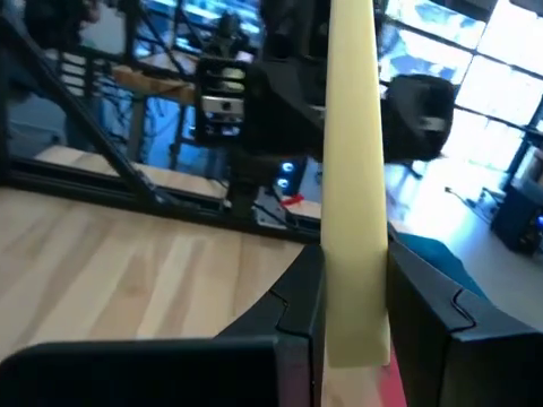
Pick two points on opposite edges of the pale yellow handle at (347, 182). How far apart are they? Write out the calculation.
Physical size: about 1.8 cm
Opposite edges: (322, 184), (383, 181)
Size in pixels = sqrt((383 - 322)^2 + (184 - 181)^2) = 61 px
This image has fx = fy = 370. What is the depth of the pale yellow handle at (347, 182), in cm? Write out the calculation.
Depth = focal length * physical size / size in pixels = 370 * 1.8 / 61 = 10.9 cm
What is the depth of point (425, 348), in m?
0.08
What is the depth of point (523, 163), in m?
4.11
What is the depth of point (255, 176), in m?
0.59
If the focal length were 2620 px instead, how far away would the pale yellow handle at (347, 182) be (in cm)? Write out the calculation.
Depth = focal length * physical size / size in pixels = 2620 * 1.8 / 61 = 77.3 cm
